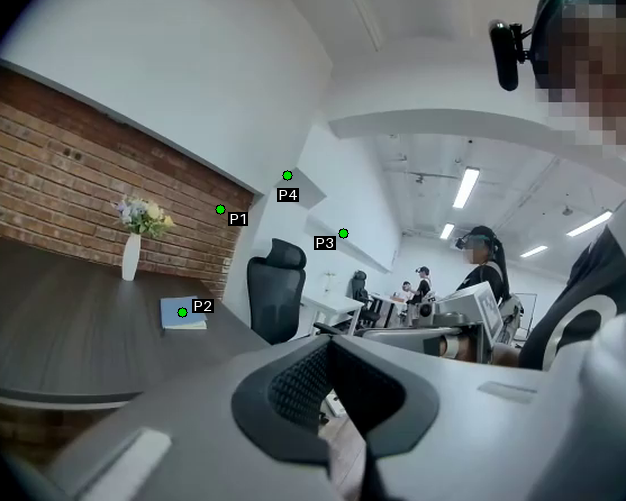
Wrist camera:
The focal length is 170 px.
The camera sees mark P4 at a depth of 104 cm.
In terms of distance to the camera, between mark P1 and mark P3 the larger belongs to mark P3.
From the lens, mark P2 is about 50 cm away.
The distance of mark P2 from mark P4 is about 92 cm.
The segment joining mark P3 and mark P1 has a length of 145 cm.
